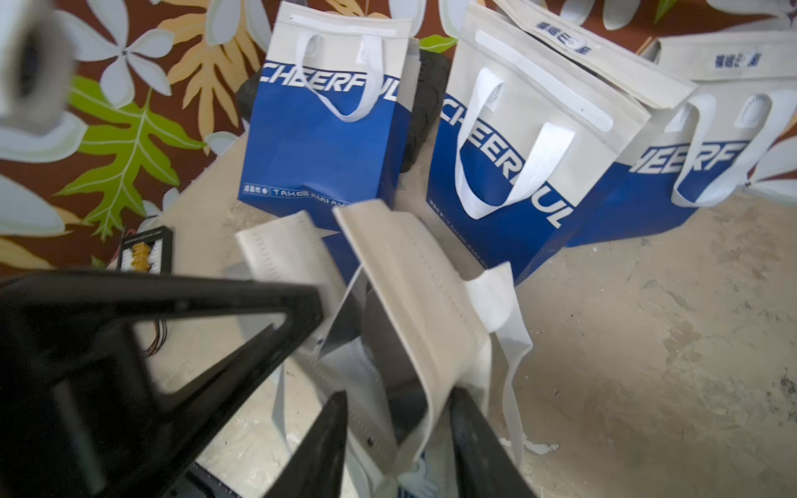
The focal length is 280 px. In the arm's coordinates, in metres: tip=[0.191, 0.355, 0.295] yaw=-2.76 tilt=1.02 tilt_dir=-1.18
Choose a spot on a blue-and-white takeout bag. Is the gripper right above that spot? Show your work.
Blue-and-white takeout bag: pixel (538, 125)
Going straight down, the gripper lands at: (402, 427)
Offset right in the image ~ 0.126 m
Offset up in the image ~ 0.217 m
Image right, in the arm's axes = (cos(yaw), sin(yaw)) = (cos(-2.76), sin(-2.76)) = (-0.928, -0.372)
Image up, in the arm's axes = (-sin(yaw), cos(yaw)) = (0.372, -0.928)
Move = offset right * image right + offset up * image up = 0.126 * (-0.928, -0.372) + 0.217 * (0.372, -0.928) = (-0.036, -0.248) m
Target = tip + move = (0.191, 0.355) + (-0.036, -0.248) = (0.155, 0.107) m
Length of the move = sqrt((-0.036)**2 + (-0.248)**2) = 0.251 m
Lined up (within 0.02 m)? 0.251 >= 0.02, so no
